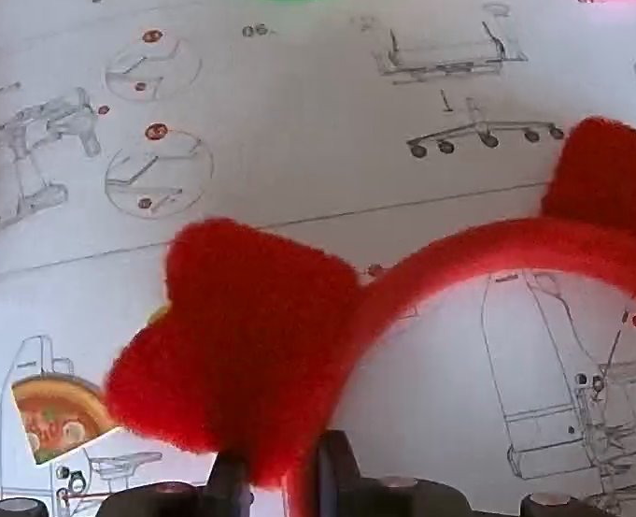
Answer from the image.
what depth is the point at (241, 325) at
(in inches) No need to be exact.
approximately 6in
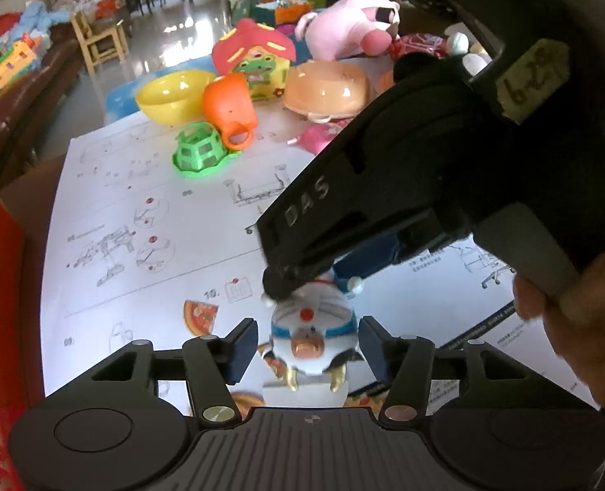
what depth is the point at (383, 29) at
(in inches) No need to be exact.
approximately 13in
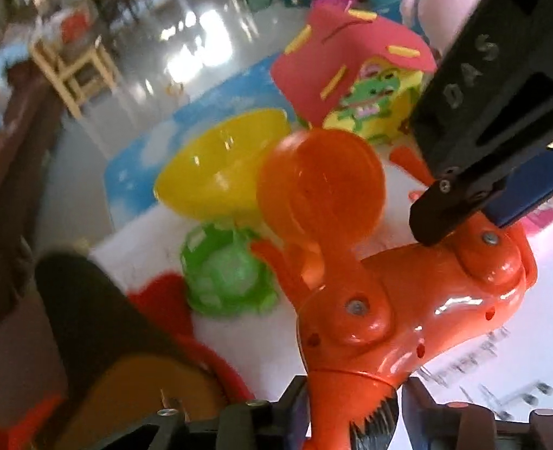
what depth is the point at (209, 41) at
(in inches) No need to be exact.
approximately 88in
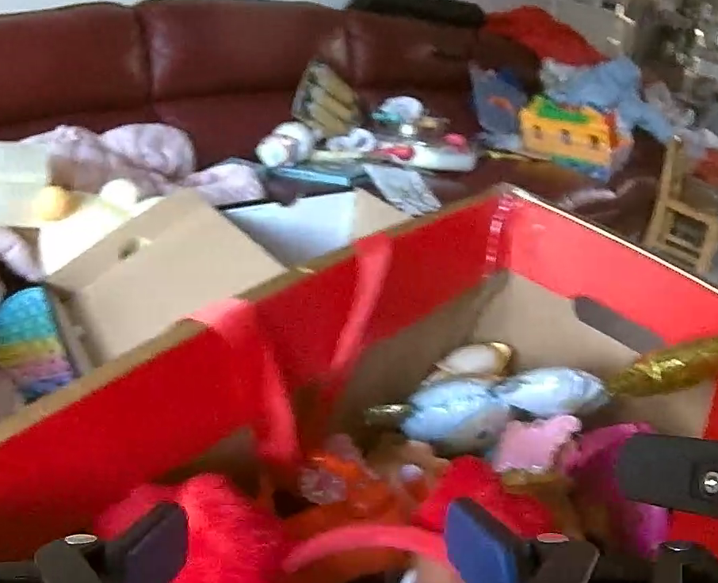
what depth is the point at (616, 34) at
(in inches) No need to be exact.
approximately 111in
